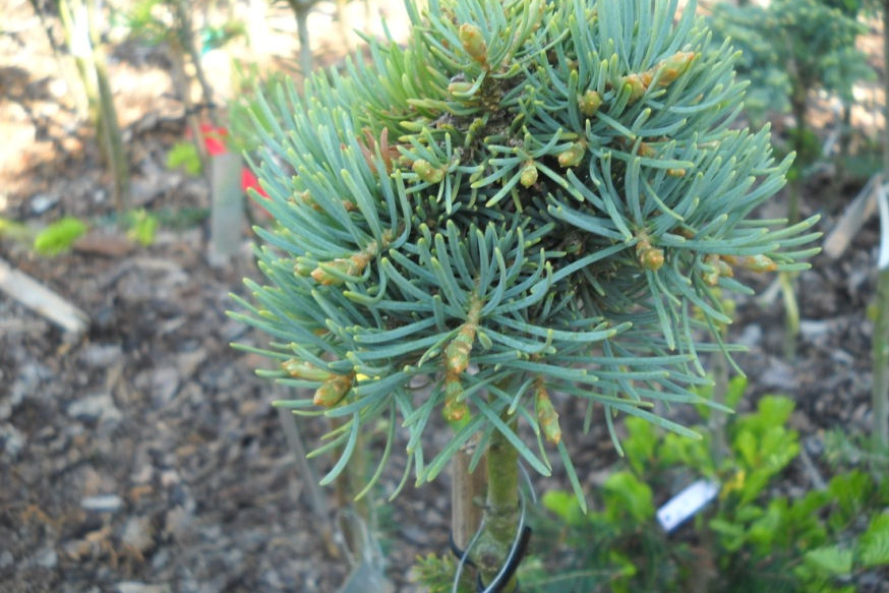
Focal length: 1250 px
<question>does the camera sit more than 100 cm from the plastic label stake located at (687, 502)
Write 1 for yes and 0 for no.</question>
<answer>0</answer>
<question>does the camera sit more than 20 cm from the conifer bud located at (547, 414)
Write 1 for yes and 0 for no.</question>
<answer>1</answer>
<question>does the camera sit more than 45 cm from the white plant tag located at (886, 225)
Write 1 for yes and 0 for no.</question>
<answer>1</answer>
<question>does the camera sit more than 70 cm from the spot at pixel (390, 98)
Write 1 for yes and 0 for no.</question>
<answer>0</answer>
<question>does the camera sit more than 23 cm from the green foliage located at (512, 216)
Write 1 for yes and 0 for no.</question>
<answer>1</answer>
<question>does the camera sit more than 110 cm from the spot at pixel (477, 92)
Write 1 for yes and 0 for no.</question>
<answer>0</answer>
